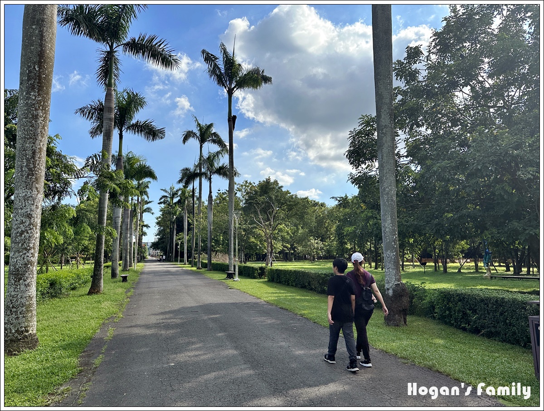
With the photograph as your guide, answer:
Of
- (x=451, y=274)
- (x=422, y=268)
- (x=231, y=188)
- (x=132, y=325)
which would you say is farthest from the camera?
(x=422, y=268)

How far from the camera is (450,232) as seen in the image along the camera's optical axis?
12.1 metres

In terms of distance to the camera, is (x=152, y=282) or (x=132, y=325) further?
(x=152, y=282)

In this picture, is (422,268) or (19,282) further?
(422,268)

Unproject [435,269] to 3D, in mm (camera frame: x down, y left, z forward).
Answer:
(6774, -17491, 37062)

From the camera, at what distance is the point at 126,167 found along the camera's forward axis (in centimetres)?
2800

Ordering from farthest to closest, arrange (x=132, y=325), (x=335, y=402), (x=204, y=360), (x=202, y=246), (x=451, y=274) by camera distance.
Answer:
(x=202, y=246) > (x=451, y=274) > (x=132, y=325) > (x=204, y=360) > (x=335, y=402)

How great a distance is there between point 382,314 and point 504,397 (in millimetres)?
5909

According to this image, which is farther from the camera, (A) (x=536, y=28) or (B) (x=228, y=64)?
(B) (x=228, y=64)

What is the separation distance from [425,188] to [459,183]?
5.66 ft

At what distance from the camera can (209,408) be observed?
404 centimetres

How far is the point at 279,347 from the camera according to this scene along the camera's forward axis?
22.0ft

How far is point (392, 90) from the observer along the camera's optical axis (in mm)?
9672

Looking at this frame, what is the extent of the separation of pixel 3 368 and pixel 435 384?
601 cm

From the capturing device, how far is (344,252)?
5588 cm

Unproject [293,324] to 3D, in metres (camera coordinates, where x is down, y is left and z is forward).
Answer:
(3.07, -0.57, 9.02)

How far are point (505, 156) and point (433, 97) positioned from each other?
4616mm

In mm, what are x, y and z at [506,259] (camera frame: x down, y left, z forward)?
(5326, -23160, 34281)

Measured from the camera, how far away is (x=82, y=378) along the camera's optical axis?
5172mm

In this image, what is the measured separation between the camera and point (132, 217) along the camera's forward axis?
38125 mm

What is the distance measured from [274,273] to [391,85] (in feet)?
48.3

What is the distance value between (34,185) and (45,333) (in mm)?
3565

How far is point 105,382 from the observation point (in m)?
4.94
